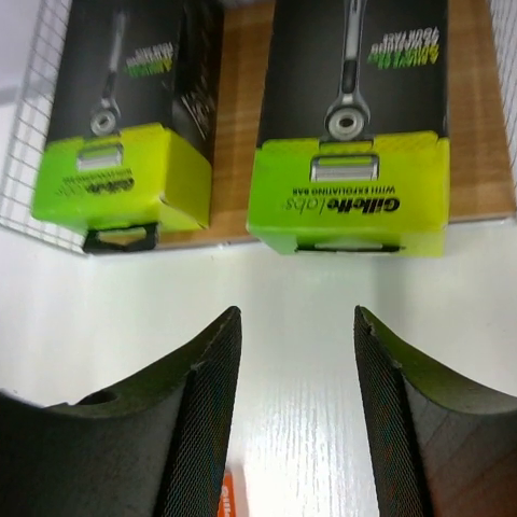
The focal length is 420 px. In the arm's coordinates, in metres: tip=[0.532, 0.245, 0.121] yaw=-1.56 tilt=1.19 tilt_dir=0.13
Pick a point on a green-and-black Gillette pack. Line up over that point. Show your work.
Green-and-black Gillette pack: pixel (351, 171)
Spot straight below the gripper: (347, 347)
Error right in the image ~ 0.017 m
Error up in the image ~ 0.077 m
Image right, in the arm's axes = (cos(yaw), sin(yaw)) = (cos(-1.56), sin(-1.56)) = (0.011, -1.000)
Image up, in the arm's axes = (-sin(yaw), cos(yaw)) = (1.000, 0.011)
Move = error right * image right + error up * image up = 0.017 * (0.011, -1.000) + 0.077 * (1.000, 0.011) = (0.077, -0.016) m
Goal = tip + move = (0.532, 0.245) + (0.077, -0.016) = (0.609, 0.229) m
Distance to move = sqrt(0.077**2 + (-0.016)**2) = 0.079 m
Lined up before the move (within 0.02 m)? 0.079 >= 0.02, so no
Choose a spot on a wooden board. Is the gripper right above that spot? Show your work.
Wooden board: pixel (480, 171)
Spot straight below the gripper: (347, 347)
Error right in the image ~ 0.084 m
Error up in the image ~ 0.094 m
Image right, in the arm's axes = (cos(yaw), sin(yaw)) = (cos(-1.56), sin(-1.56)) = (0.011, -1.000)
Image up, in the arm's axes = (-sin(yaw), cos(yaw)) = (1.000, 0.011)
Move = error right * image right + error up * image up = 0.084 * (0.011, -1.000) + 0.094 * (1.000, 0.011) = (0.095, -0.083) m
Goal = tip + move = (0.532, 0.245) + (0.095, -0.083) = (0.627, 0.162) m
Distance to move = sqrt(0.095**2 + (-0.083)**2) = 0.126 m
Lined up (within 0.02 m)? 0.126 >= 0.02, so no
